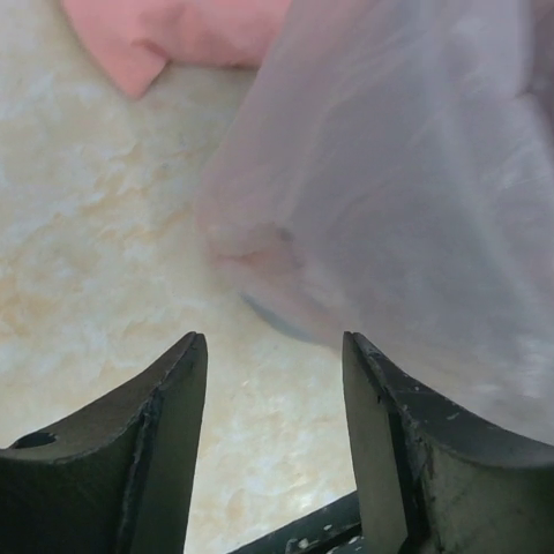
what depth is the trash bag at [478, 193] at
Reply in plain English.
13.2 cm.
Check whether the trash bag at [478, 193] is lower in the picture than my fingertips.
No.
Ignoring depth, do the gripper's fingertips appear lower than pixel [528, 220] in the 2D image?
Yes.
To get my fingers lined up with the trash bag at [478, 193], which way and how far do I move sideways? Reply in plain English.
My estimate is 5.4 cm right.
